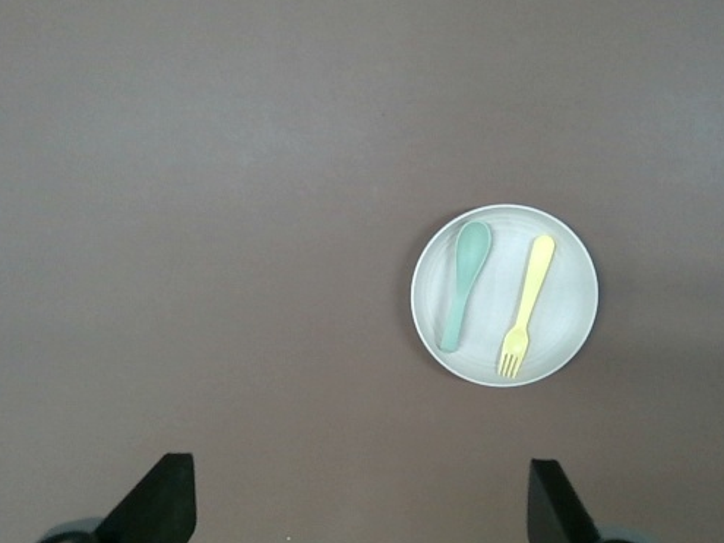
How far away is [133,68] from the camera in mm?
633

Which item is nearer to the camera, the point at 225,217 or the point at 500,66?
the point at 500,66

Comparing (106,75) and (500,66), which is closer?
(500,66)

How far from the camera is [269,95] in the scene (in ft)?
2.038

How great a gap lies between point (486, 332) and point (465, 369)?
0.047 metres

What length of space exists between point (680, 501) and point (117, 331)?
0.683 m

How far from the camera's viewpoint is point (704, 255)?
59.3cm

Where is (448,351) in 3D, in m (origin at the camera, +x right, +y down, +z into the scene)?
(0.096, 0.089, 0.626)

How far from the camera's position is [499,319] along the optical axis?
62.4 cm

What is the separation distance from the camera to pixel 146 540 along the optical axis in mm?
127

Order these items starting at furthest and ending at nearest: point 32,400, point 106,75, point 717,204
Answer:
point 32,400
point 106,75
point 717,204

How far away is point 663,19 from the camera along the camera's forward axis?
56.8 centimetres

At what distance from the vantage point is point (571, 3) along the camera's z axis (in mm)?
576

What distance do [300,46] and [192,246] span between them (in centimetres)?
25.0

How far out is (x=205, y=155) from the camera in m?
0.637

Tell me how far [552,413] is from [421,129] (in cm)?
35.1

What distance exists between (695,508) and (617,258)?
309 millimetres

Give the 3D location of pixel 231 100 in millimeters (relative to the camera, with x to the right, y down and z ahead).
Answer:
(-140, -186, 626)

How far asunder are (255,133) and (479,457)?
0.445m

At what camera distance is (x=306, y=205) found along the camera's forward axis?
63.3 cm

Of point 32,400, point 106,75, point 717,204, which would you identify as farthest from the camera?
point 32,400

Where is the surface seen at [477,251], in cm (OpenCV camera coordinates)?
(12.5, -2.2, 60.5)

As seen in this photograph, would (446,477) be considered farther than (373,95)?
Yes
